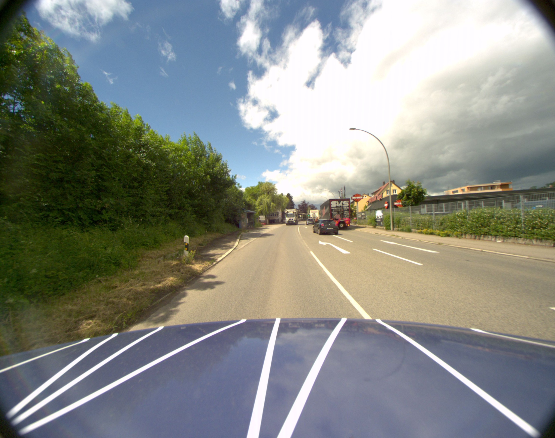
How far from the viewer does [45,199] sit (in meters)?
5.63

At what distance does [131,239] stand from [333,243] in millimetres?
10301

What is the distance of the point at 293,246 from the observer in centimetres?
1127

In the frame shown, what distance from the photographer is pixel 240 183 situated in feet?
101

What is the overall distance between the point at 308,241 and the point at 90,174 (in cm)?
1126

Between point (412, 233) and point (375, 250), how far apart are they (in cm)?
878

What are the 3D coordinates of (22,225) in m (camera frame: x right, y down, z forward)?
(-6.72, 0.11, 5.12)

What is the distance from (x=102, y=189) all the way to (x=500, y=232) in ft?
56.4

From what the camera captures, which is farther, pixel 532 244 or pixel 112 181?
pixel 532 244

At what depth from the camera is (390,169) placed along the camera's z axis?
18616mm

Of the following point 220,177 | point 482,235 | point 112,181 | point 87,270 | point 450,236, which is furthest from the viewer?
point 220,177

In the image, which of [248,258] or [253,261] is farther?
[248,258]

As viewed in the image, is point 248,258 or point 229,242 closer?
point 248,258

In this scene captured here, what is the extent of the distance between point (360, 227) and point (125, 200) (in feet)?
82.4

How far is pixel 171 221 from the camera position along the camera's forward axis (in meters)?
13.0

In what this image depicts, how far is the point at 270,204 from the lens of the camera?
6101cm

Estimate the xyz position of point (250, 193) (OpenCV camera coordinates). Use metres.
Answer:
(-9.16, -9.24, 64.32)

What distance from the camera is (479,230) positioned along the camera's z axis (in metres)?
10.3

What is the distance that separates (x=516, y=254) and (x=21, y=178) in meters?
16.6

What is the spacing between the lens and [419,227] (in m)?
15.2

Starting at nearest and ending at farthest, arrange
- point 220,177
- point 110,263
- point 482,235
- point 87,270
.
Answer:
point 87,270 → point 110,263 → point 482,235 → point 220,177

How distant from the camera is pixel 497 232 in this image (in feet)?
31.2

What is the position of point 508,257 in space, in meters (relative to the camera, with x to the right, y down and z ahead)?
(8.50, 1.34, 7.22)
